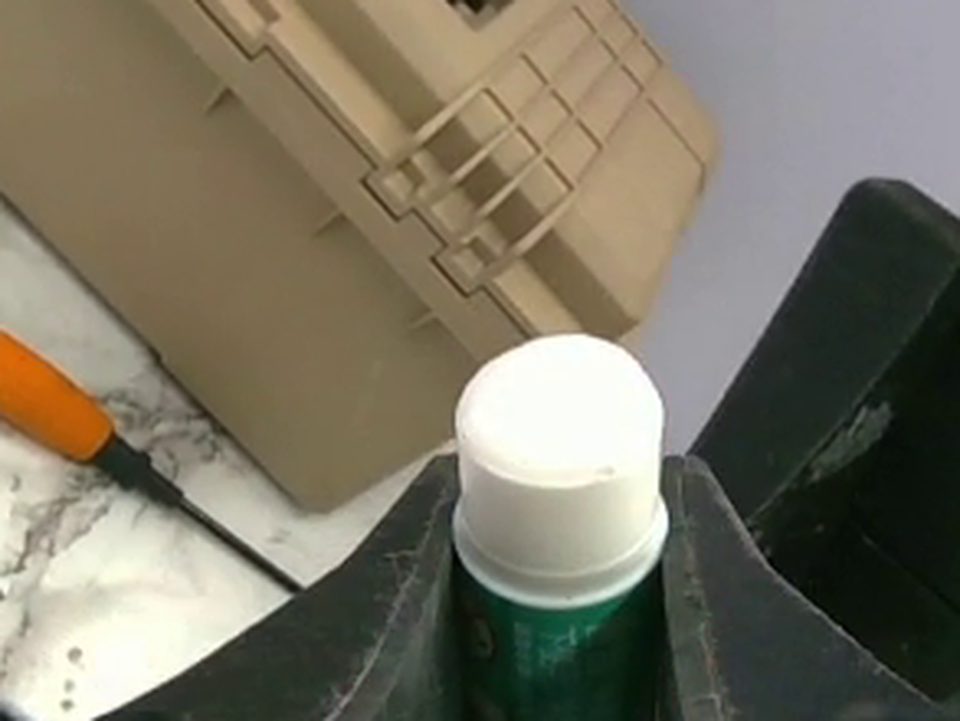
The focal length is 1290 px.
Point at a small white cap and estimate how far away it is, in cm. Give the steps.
Pixel: (565, 414)
Opposite edges: (560, 335), (560, 588)
Apparent size = 588 − 335 = 253 px
Physical size ≈ 2.2 cm
Depth = focal length × physical size ÷ apparent size = 1290 × 2.2 ÷ 253 = 11.2 cm
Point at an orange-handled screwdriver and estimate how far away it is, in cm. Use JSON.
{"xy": [4, 375], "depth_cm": 49.8}
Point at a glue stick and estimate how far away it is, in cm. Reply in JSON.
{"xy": [558, 522], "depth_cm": 10.8}
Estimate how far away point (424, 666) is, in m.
0.102
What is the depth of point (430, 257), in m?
0.493
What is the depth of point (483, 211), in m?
0.483
